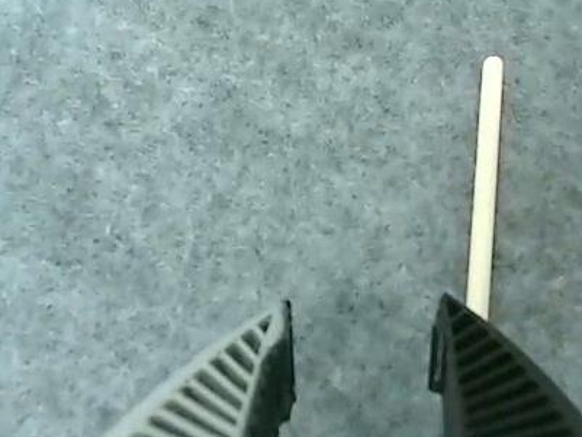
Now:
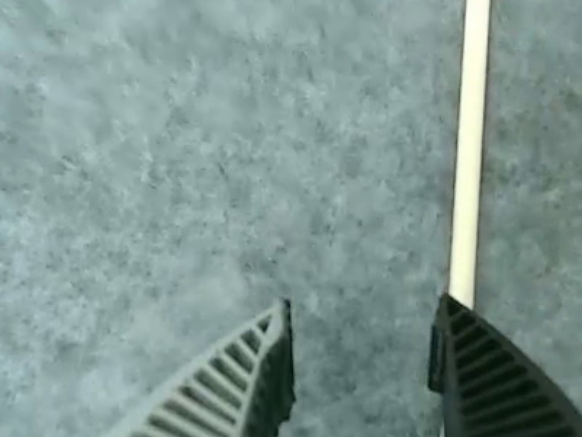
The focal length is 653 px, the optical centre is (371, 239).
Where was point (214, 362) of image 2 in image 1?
on the gripper
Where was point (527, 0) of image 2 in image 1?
[534, 105]
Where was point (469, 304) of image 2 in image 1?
hidden
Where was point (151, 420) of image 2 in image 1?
on the gripper
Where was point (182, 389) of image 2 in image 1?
on the gripper
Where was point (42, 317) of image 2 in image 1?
[81, 387]
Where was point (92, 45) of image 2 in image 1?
[141, 135]
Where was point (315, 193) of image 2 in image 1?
[340, 275]
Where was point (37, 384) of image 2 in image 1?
out of view
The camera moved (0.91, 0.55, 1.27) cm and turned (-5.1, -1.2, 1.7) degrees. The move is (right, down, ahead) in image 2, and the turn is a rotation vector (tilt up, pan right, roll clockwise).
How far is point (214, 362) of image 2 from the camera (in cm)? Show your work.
Same point in image 1: it moves with the camera, so can't triangulate
Estimated depth ≈ 10.9 cm
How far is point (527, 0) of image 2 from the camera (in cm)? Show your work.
Same point in image 1: (534, 105)
Lens distortion: small
Corrected for the turn = (534, 105) rotated by (5.1, 1.2, -1.7) degrees = (548, 37)
Parallax in y = 37 - 0 = 37 px
Pixels from centre = 37 - 239 = -202 px
Depth = (focal length * move down - pixels from centre * move ahead) / parallax = (653 * 0.55 - (-202) * 1.27) / 37 = (359.15 - (-256.54)) / 37 = 615.69 / 37 = 16.6 cm
